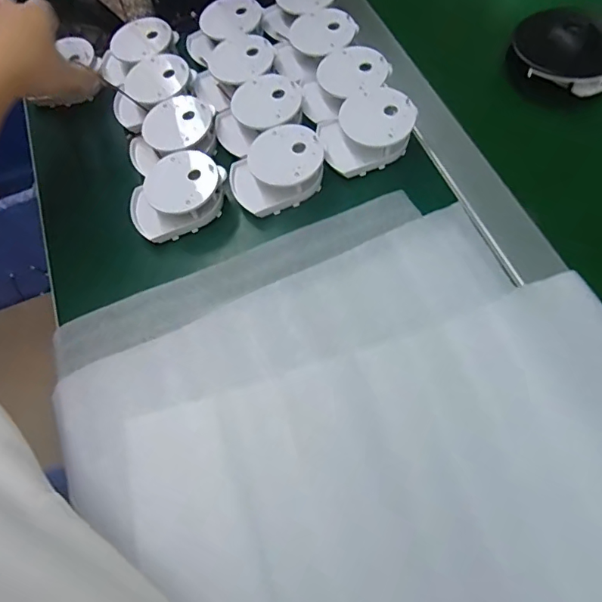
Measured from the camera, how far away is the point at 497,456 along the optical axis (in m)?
0.295

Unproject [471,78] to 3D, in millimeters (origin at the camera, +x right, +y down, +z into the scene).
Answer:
(256, -335, 704)

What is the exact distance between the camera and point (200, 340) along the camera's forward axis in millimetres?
355

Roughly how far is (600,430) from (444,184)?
22.0 centimetres

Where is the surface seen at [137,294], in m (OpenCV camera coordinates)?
(-0.135, -0.005, 0.386)

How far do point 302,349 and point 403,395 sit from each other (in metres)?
0.078

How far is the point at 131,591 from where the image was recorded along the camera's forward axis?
239 millimetres

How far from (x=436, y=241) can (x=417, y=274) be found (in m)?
0.036

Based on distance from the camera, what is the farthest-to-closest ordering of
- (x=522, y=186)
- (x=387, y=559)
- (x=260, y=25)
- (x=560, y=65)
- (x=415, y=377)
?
(x=522, y=186), (x=260, y=25), (x=560, y=65), (x=415, y=377), (x=387, y=559)

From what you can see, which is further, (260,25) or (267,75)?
(260,25)

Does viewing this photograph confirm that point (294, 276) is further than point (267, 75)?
No

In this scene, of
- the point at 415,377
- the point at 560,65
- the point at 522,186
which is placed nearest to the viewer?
the point at 415,377

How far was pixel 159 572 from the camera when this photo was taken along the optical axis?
0.289 meters

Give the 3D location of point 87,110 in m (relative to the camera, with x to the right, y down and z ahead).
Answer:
(-0.224, -0.199, 0.491)

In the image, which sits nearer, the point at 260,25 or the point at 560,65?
the point at 560,65

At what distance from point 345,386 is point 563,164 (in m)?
0.555

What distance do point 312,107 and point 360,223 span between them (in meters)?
0.136

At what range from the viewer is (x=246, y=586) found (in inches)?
10.99

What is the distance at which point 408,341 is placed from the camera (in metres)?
0.332

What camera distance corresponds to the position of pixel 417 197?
398 mm

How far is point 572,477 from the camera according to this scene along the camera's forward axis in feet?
0.928

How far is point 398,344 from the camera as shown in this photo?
1.086ft

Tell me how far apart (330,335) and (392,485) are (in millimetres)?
108
